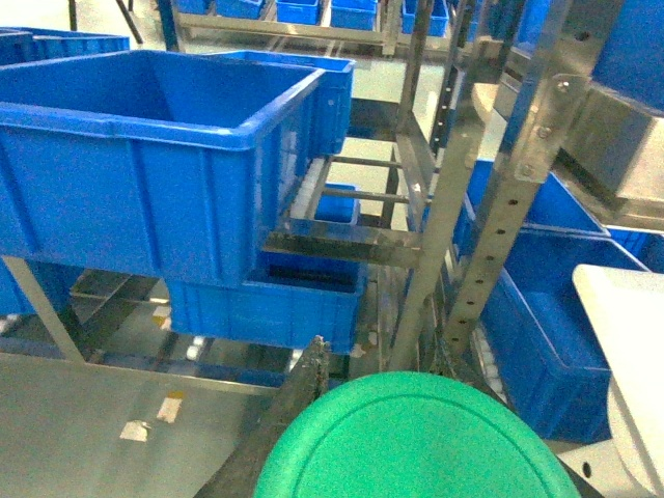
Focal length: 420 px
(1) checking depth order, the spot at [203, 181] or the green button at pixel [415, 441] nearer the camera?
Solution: green button at pixel [415, 441]
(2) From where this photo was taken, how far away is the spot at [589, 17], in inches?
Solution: 16.0
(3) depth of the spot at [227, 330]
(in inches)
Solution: 36.1
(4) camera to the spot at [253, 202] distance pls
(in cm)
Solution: 40.5
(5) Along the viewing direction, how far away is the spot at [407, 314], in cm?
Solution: 67.7
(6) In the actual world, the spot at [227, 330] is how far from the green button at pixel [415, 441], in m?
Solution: 0.898
